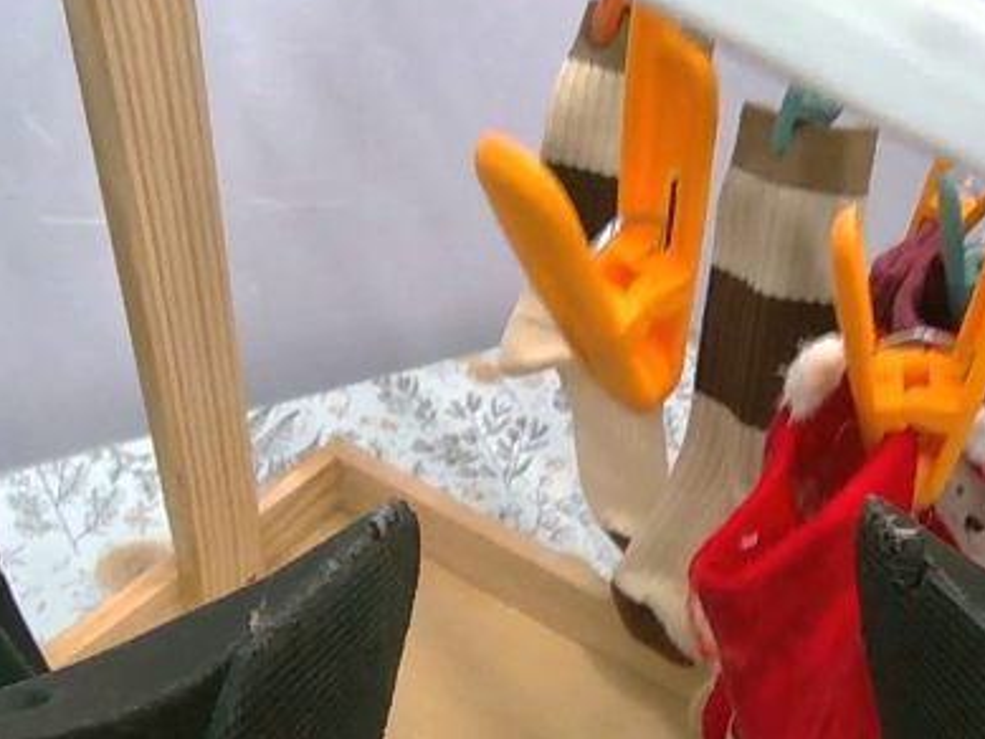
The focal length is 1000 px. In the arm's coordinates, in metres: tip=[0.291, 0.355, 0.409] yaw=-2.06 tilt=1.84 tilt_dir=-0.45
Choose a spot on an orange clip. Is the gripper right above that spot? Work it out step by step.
Orange clip: at (621, 294)
Where the gripper would land: (632, 521)
Error right in the image ≈ -0.006 m
Error up in the image ≈ 0.011 m
Image right, in the arm's axes = (cos(yaw), sin(yaw)) = (cos(-2.06), sin(-2.06)) = (-0.470, -0.883)
Image up, in the arm's axes = (-sin(yaw), cos(yaw)) = (0.883, -0.470)
Move = error right × image right + error up × image up = -0.006 × (-0.470, -0.883) + 0.011 × (0.883, -0.470) = (0.013, 0.000) m
Target = tip + move = (0.291, 0.355) + (0.013, 0.000) = (0.304, 0.355) m
Length of the move = √(0.013² + 0.000²) = 0.013 m
Lined up (within 0.02 m)? 0.013 < 0.02, so yes
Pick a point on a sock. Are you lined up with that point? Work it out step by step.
Sock: at (768, 307)
Where the gripper would land: (632, 521)
Error right in the image ≈ 0.066 m
Error up in the image ≈ 0.253 m
Image right, in the arm's axes = (cos(yaw), sin(yaw)) = (cos(-2.06), sin(-2.06)) = (-0.470, -0.883)
Image up, in the arm's axes = (-sin(yaw), cos(yaw)) = (0.883, -0.470)
Move = error right × image right + error up × image up = 0.066 × (-0.470, -0.883) + 0.253 × (0.883, -0.470) = (0.192, -0.177) m
Target = tip + move = (0.291, 0.355) + (0.192, -0.177) = (0.483, 0.178) m
Length of the move = √(0.192² + (-0.177)²) = 0.261 m
Lined up (within 0.02 m)? 0.261 ≥ 0.02, so no
